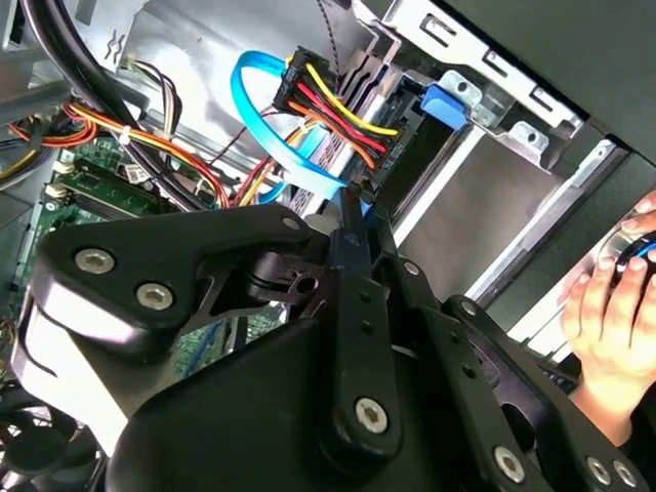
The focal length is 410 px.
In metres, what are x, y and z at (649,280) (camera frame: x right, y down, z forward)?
(0.274, 0.031, 0.341)

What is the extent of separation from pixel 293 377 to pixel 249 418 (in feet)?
0.04

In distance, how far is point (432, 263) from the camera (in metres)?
0.26

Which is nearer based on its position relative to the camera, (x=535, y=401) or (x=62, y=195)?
(x=535, y=401)

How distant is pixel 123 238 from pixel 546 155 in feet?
0.50

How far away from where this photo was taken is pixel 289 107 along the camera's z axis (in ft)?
0.51

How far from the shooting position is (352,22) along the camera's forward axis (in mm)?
268

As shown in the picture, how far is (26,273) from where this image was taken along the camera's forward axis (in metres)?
0.33

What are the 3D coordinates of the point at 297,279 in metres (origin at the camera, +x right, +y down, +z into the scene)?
(-0.008, 0.010, 0.113)

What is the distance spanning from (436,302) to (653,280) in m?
0.33

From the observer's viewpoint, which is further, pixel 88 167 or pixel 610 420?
pixel 610 420

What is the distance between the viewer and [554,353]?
43.7cm

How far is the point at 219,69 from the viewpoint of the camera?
281 millimetres

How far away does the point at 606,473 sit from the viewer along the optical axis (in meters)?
0.08

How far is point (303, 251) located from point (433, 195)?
80 millimetres

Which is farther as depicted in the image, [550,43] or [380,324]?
[550,43]

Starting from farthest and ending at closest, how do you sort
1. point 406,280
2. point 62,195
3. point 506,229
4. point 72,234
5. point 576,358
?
point 576,358 > point 62,195 > point 506,229 > point 406,280 > point 72,234

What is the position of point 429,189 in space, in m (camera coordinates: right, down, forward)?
(0.043, -0.023, 0.169)

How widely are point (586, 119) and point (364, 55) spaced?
138 mm

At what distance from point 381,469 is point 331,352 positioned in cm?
2.1

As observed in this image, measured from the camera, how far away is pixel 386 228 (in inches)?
5.73

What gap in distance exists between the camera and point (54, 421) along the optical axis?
0.32m

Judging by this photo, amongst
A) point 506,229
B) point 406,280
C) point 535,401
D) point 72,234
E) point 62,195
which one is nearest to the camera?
point 72,234
